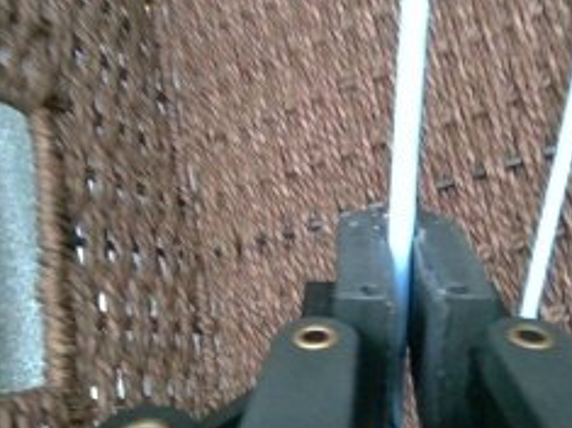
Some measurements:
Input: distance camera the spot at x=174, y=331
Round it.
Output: Relative to the camera, the spot at x=174, y=331 sits at a depth of 19 centimetres.
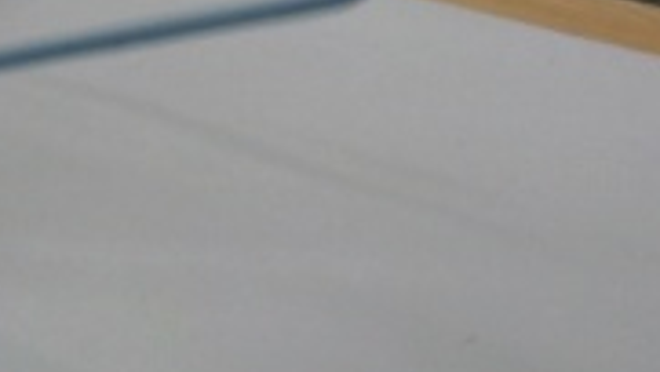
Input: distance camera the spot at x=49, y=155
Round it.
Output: Relative to the camera, the spot at x=49, y=155 sits at a depth of 36 centimetres.
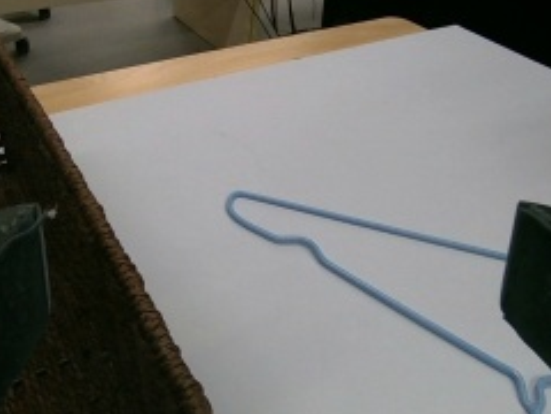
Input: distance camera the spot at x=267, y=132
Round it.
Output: Relative to the camera, the spot at x=267, y=132 sits at a depth of 45 centimetres.
